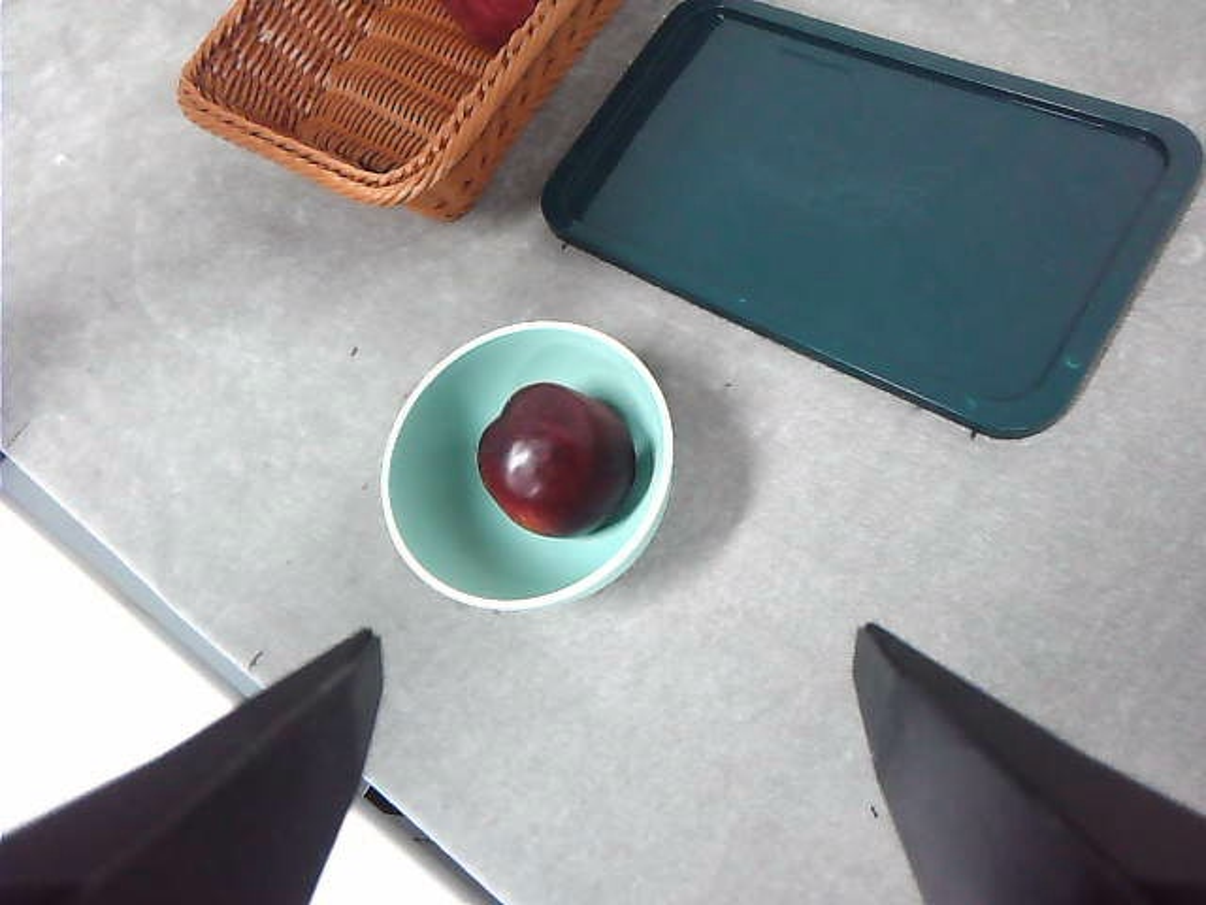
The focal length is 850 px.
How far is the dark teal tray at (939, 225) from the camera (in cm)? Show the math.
Real span: about 26.8 cm
Opposite edges: (627, 75), (1128, 299)
Apparent span = sqrt((1128 - 627)^2 + (299 - 75)^2) = 549 px
Depth = focal length * real span / apparent span = 850 * 26.8 / 549 = 41.5 cm
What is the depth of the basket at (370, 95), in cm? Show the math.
Real span: about 18.6 cm
Opposite edges: (183, 110), (536, 110)
Apparent span = 536 - 183 = 353 px
Depth = focal length * real span / apparent span = 850 * 18.6 / 353 = 44.8 cm
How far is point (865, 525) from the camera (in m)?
0.34
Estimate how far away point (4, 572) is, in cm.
45.0
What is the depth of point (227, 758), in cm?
8.6
